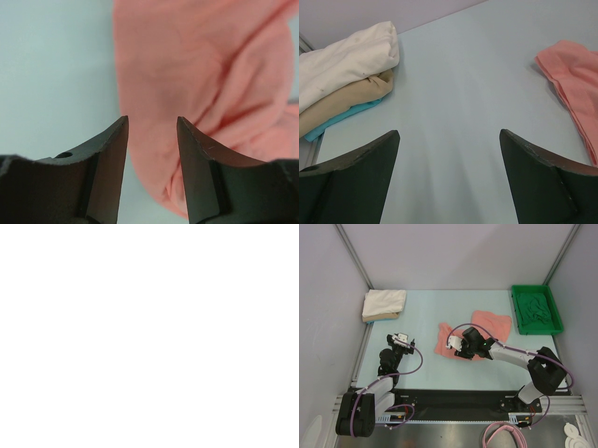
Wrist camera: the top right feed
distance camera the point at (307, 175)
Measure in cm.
~6.2 cm

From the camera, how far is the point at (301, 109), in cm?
~32.7 cm

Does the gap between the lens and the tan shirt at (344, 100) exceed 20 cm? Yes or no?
yes

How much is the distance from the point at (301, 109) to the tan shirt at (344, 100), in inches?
~3.0 in

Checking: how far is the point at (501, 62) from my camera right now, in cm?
~35.2 cm

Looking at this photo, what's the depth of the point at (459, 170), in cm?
~25.1 cm

